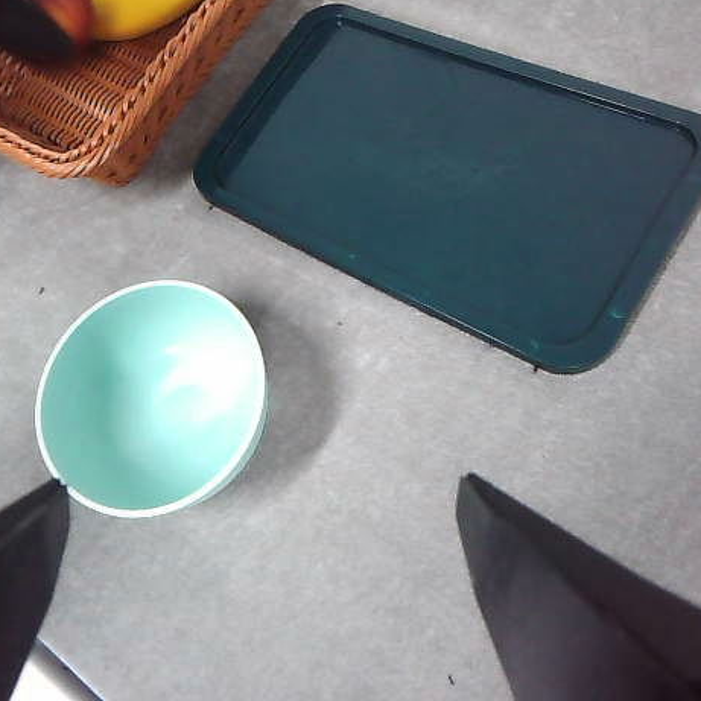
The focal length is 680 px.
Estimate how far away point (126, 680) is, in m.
0.34
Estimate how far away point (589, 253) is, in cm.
35.4
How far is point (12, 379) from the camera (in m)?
0.43
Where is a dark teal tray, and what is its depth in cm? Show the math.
Pixel: (458, 177)
Opposite edges: (264, 68), (665, 264)
Size in the image = √((665 - 264)² + (264 - 68)²) = 446 px
Physical size ≈ 27.1 cm
Distance = focal length · physical size / size in the image = 680 · 27.1 / 446 = 41.3 cm
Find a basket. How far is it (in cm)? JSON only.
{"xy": [93, 93], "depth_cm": 48.8}
